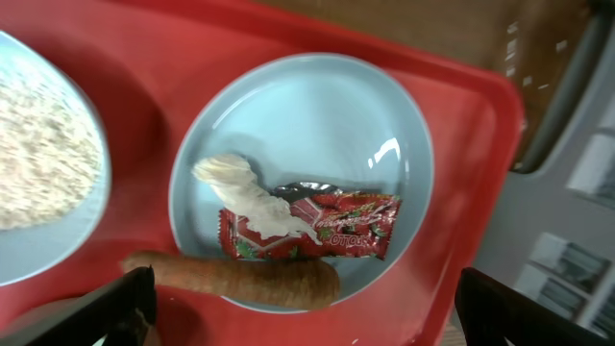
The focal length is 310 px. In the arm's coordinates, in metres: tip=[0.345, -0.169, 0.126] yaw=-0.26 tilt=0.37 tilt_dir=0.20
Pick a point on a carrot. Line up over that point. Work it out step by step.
Carrot: pixel (298, 284)
Spot straight below the gripper: (249, 180)
Gap right in the image ≈ 0.028 m
Gap up in the image ≈ -0.072 m
Image right, in the arm's axes = (cos(yaw), sin(yaw)) = (cos(-0.26), sin(-0.26)) = (0.966, -0.257)
Image up, in the arm's axes = (-sin(yaw), cos(yaw)) = (0.257, 0.966)
Move = gap right × image right + gap up × image up = 0.028 × (0.966, -0.257) + (-0.072) × (0.257, 0.966) = (0.009, -0.077) m
Goal = tip + move = (0.345, -0.169) + (0.009, -0.077) = (0.354, -0.246) m
Length of the move = √(0.009² + (-0.077)²) = 0.078 m
Lined up to begin with (within 0.02 m)? 0.078 ≥ 0.02, so no
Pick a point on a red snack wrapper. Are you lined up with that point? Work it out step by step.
Red snack wrapper: pixel (351, 217)
Spot straight below the gripper: (249, 180)
Gap right in the image ≈ 0.077 m
Gap up in the image ≈ -0.041 m
Image right, in the arm's axes = (cos(yaw), sin(yaw)) = (cos(-0.26), sin(-0.26)) = (0.966, -0.257)
Image up, in the arm's axes = (-sin(yaw), cos(yaw)) = (0.257, 0.966)
Move = gap right × image right + gap up × image up = 0.077 × (0.966, -0.257) + (-0.041) × (0.257, 0.966) = (0.064, -0.059) m
Goal = tip + move = (0.345, -0.169) + (0.064, -0.059) = (0.409, -0.228) m
Length of the move = √(0.064² + (-0.059)²) = 0.087 m
Lined up (within 0.02 m)? 0.087 ≥ 0.02, so no
